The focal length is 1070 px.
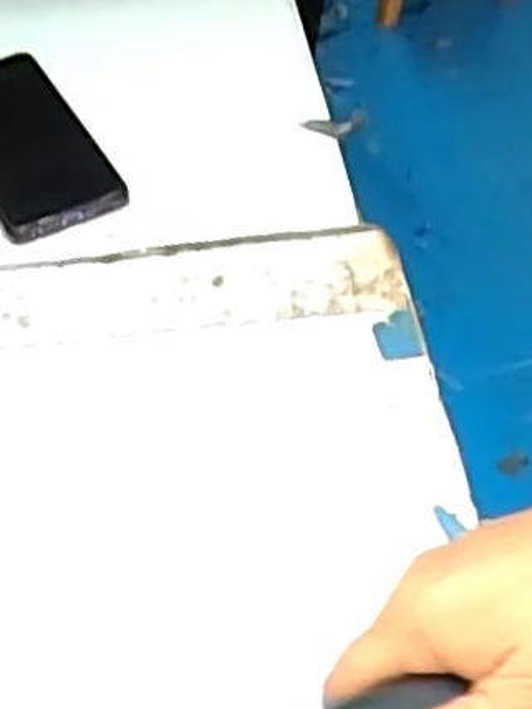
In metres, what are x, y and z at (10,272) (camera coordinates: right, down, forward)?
(-0.143, -0.046, 0.598)

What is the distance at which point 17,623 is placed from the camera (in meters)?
0.557

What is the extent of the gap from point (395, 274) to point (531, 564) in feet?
0.981

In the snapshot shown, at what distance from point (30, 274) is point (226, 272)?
0.109 m

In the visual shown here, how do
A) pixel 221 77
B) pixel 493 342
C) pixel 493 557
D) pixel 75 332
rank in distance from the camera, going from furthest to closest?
pixel 493 342 > pixel 221 77 > pixel 75 332 > pixel 493 557

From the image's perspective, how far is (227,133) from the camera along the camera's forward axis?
884 mm

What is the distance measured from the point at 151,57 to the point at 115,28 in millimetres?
37

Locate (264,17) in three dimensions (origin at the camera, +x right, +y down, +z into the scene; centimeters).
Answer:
(-0.3, -24.7, 81.9)

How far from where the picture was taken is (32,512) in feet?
1.819

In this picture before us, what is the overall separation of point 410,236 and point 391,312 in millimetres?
1337

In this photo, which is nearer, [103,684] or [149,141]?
[103,684]

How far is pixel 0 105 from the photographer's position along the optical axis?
0.698 metres

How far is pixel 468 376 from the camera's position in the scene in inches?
70.38

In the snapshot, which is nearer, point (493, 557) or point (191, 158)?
point (493, 557)

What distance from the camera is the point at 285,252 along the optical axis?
0.607 metres

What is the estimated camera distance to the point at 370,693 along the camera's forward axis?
1.058 ft

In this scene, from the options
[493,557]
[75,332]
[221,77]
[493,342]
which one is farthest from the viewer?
[493,342]

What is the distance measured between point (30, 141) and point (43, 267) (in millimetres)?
117

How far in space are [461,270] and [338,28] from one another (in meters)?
0.864

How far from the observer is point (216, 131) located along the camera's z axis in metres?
0.891

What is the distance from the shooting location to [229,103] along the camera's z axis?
870 mm

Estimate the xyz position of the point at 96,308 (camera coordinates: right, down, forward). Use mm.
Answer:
(-91, -24, 573)

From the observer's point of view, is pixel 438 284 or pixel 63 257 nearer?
pixel 63 257
